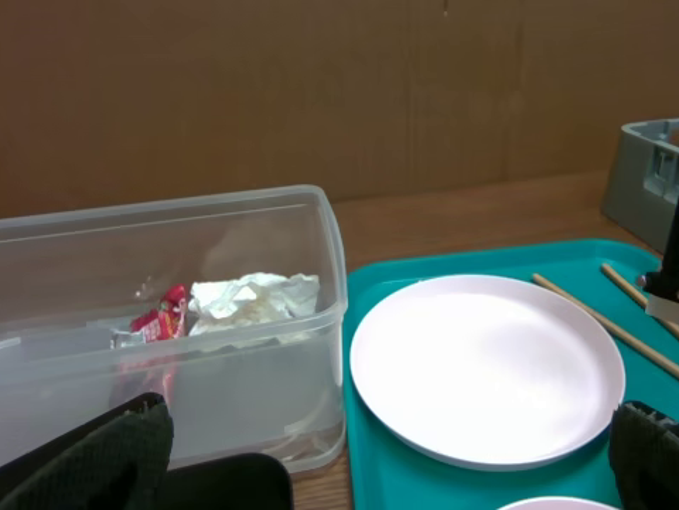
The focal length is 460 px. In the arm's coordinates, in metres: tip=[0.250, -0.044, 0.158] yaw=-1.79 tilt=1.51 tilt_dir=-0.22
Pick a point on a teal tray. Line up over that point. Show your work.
Teal tray: pixel (402, 480)
Spot straight below the gripper: below the image
Gap right in the image ≈ 0.002 m
Gap up in the image ≈ 0.101 m
Image right, in the arm's axes = (cos(yaw), sin(yaw)) = (cos(-1.79), sin(-1.79)) = (-0.217, -0.976)
Image up, in the arm's axes = (-sin(yaw), cos(yaw)) = (0.976, -0.217)
Move = gap right × image right + gap up × image up = 0.002 × (-0.217, -0.976) + 0.101 × (0.976, -0.217) = (0.098, -0.024) m
Target = tip + move = (0.250, -0.044) + (0.098, -0.024) = (0.348, -0.068) m
Length of the move = √(0.098² + (-0.024)²) = 0.101 m
Lined up before moving (within 0.02 m)? 0.101 ≥ 0.02, so no
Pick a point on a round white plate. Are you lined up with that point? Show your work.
Round white plate: pixel (487, 369)
Spot straight below the gripper: below the image
Gap right in the image ≈ 0.064 m
Gap up in the image ≈ 0.184 m
Image right, in the arm's axes = (cos(yaw), sin(yaw)) = (cos(-1.79), sin(-1.79)) = (-0.217, -0.976)
Image up, in the arm's axes = (-sin(yaw), cos(yaw)) = (0.976, -0.217)
Move = gap right × image right + gap up × image up = 0.064 × (-0.217, -0.976) + 0.184 × (0.976, -0.217) = (0.166, -0.102) m
Target = tip + move = (0.250, -0.044) + (0.166, -0.102) = (0.416, -0.146) m
Length of the move = √(0.166² + (-0.102)²) = 0.195 m
Lined up (within 0.02 m)? 0.195 ≥ 0.02, so no
